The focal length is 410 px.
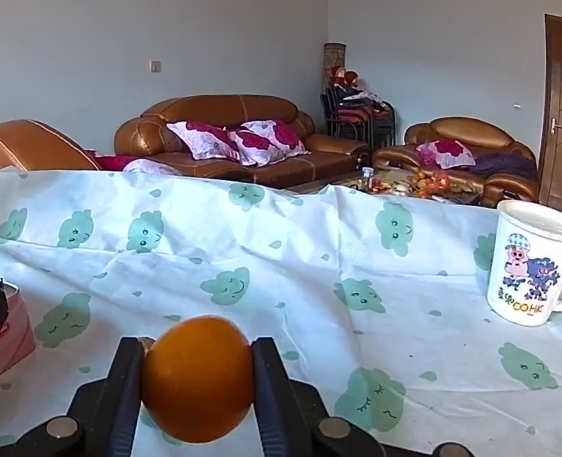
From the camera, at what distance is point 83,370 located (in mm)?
236

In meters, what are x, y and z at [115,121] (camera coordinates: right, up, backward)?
(-1.153, 0.775, -2.659)

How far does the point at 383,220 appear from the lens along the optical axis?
17.61 inches

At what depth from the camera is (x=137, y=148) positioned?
2.532 metres

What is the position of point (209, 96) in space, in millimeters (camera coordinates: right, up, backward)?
(-544, 1061, -3120)

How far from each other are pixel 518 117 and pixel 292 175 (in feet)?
8.631

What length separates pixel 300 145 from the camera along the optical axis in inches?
132.69

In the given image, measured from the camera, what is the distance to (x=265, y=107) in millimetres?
3521

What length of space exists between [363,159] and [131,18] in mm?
2309

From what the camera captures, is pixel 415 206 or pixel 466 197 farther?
pixel 466 197

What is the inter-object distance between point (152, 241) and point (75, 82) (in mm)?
2458

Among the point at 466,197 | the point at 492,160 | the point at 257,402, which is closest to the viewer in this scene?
the point at 257,402

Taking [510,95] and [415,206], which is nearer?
[415,206]

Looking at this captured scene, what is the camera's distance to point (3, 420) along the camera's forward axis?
178 mm

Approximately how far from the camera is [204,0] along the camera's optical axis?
3.038 m

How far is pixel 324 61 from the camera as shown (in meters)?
4.623

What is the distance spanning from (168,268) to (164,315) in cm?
8.8

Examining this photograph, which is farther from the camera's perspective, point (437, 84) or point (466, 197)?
point (437, 84)

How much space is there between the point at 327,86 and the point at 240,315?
446.5cm

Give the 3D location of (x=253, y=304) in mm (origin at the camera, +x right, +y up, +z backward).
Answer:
(-23, -64, -342)

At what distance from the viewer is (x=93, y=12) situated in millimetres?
2307

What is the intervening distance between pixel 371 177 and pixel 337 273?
174.6cm

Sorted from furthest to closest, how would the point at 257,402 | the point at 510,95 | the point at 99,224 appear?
1. the point at 510,95
2. the point at 99,224
3. the point at 257,402
